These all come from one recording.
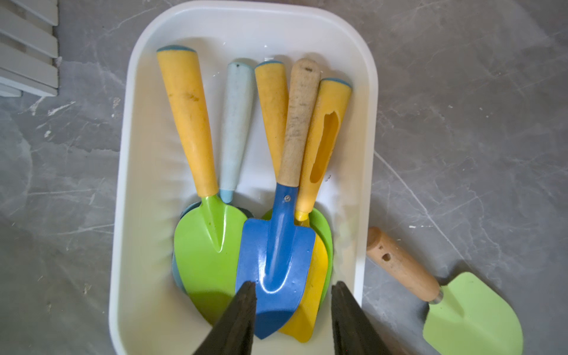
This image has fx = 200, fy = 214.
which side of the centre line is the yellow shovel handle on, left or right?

left

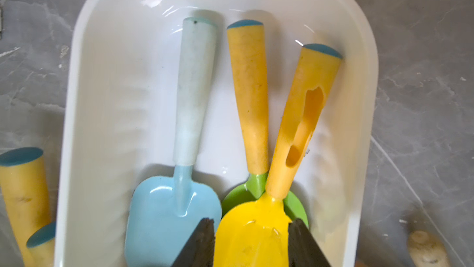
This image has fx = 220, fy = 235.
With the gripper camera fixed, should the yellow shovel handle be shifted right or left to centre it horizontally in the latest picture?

left

